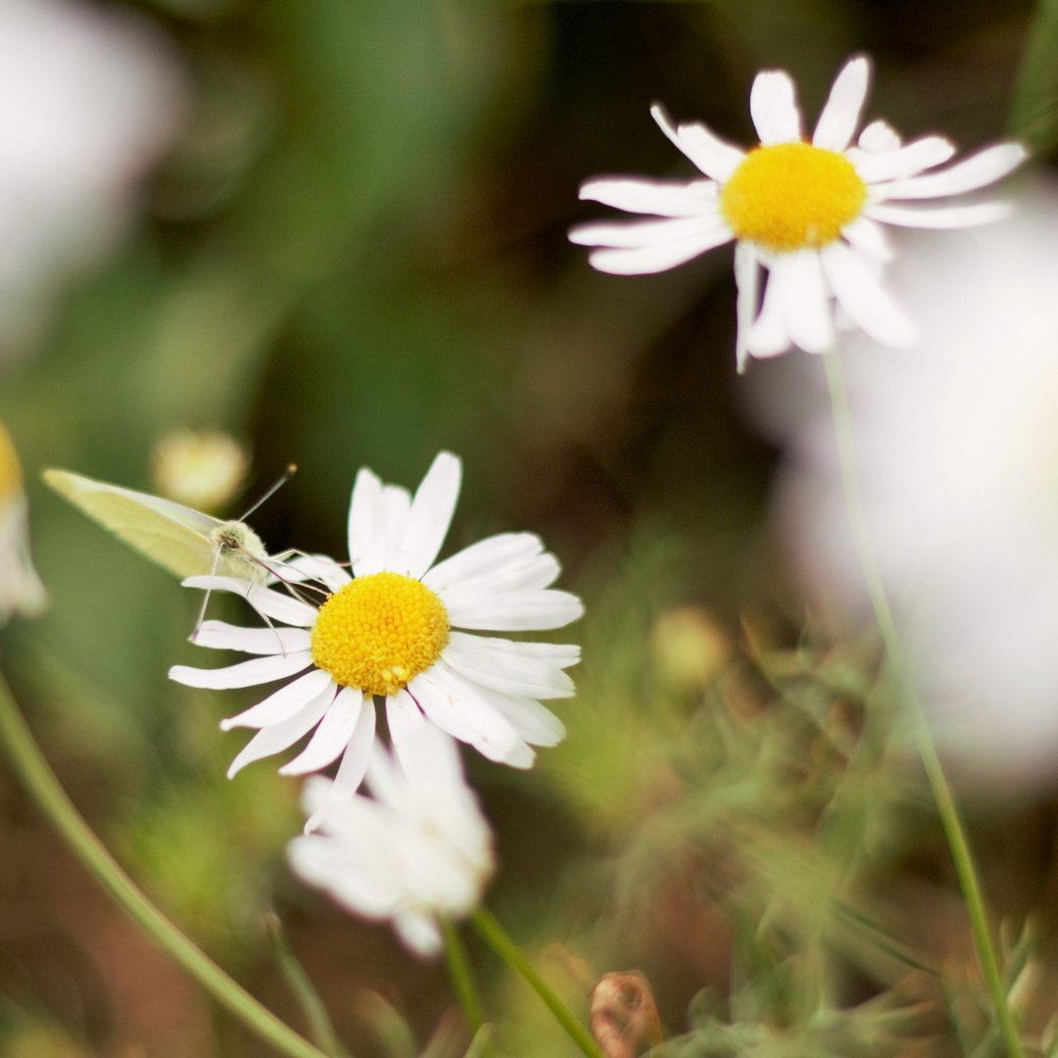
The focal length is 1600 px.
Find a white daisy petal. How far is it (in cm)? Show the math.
Pixel: (648, 232)
Opposite edges: (569, 238), (726, 225)
Apparent span = sqrt((726 - 569)**2 + (238 - 225)**2) = 158 px
Actual span ~ 1.4 cm
Distance from the camera = focal length * actual span / apparent span = 1600 * 1.4 / 158 = 14.2 cm
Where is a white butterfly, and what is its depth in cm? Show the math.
Pixel: (168, 528)
Opposite edges: (43, 477), (269, 568)
Apparent span = sqrt((269 - 43)**2 + (568 - 477)**2) = 244 px
Actual span ~ 2.3 cm
Distance from the camera = focal length * actual span / apparent span = 1600 * 2.3 / 244 = 15.1 cm
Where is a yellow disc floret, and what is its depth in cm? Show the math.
Pixel: (792, 197)
Opposite edges: (721, 204), (865, 188)
Apparent span = sqrt((865 - 721)**2 + (204 - 188)**2) = 145 px
Actual span ~ 1.2 cm
Distance from the camera = focal length * actual span / apparent span = 1600 * 1.2 / 145 = 13.2 cm
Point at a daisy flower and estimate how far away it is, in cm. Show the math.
Pixel: (794, 214)
Opposite edges: (572, 239), (1023, 157)
Apparent span = sqrt((1023 - 572)**2 + (239 - 157)**2) = 458 px
Actual span ~ 3.9 cm
Distance from the camera = focal length * actual span / apparent span = 1600 * 3.9 / 458 = 13.6 cm
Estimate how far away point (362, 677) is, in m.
0.136
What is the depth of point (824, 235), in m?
0.135
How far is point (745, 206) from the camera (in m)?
0.137
